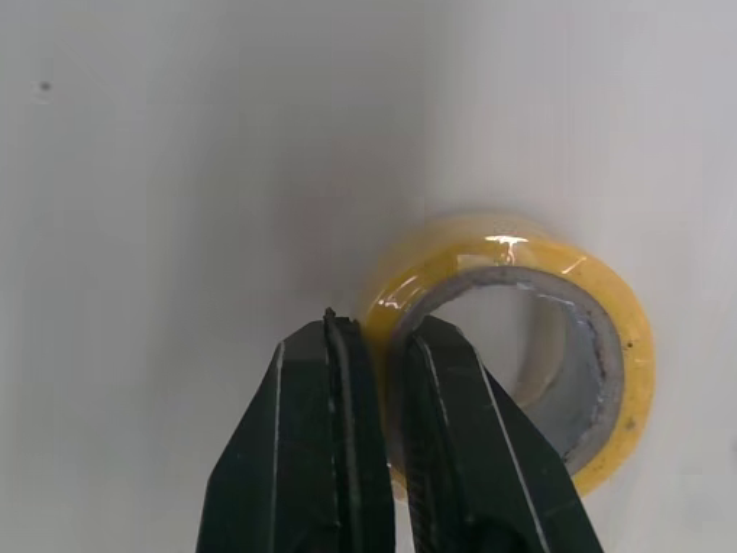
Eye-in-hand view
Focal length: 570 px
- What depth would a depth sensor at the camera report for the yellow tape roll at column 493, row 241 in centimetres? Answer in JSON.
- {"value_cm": 8.8}
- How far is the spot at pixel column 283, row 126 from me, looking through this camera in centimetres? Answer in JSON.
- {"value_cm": 9.3}
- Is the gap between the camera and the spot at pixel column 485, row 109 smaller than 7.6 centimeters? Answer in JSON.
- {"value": false}
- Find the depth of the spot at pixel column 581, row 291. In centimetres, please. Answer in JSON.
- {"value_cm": 8.9}
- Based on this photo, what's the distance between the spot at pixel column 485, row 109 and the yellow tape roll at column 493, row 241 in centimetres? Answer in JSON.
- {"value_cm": 2.3}
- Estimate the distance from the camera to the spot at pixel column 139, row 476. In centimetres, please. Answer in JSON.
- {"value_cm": 10.0}
